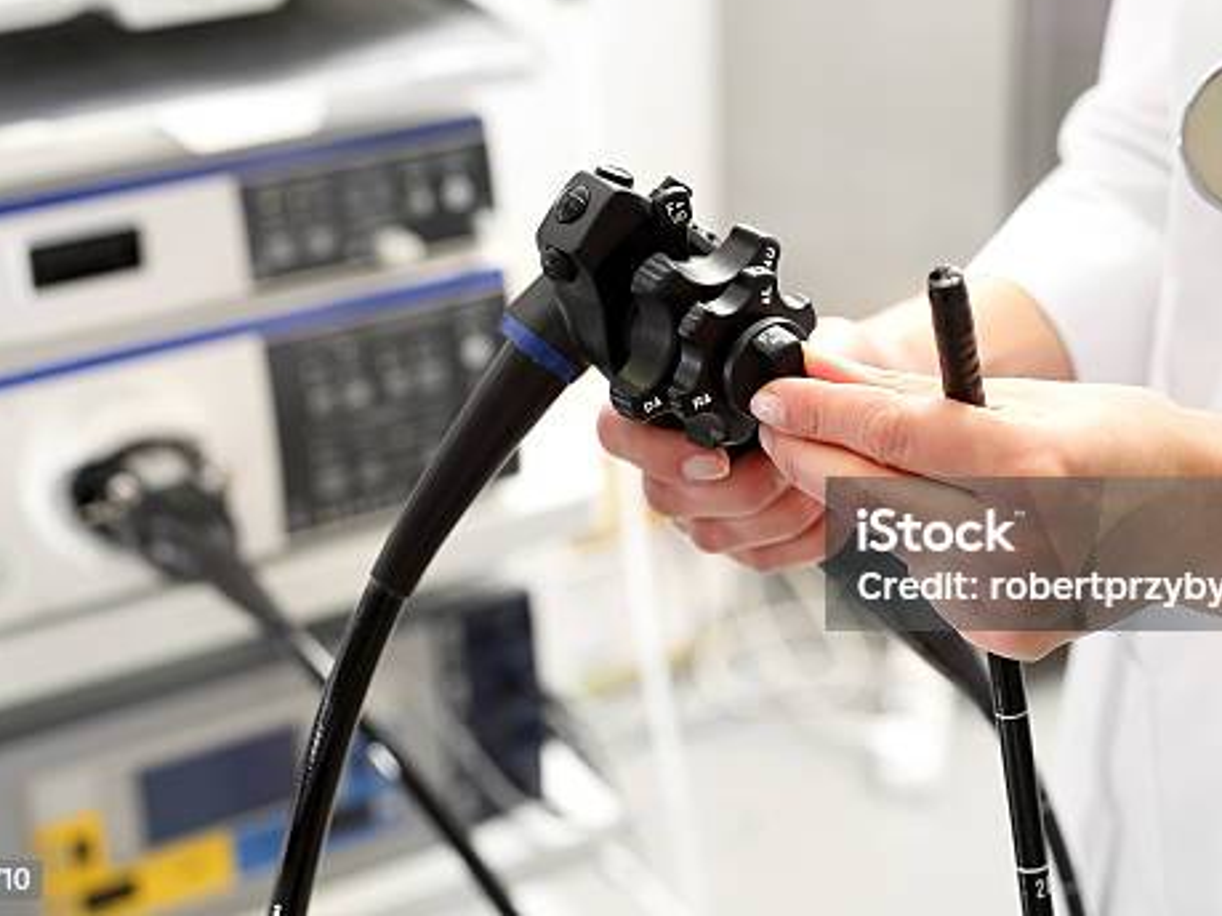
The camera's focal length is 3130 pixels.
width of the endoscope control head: 58 mm
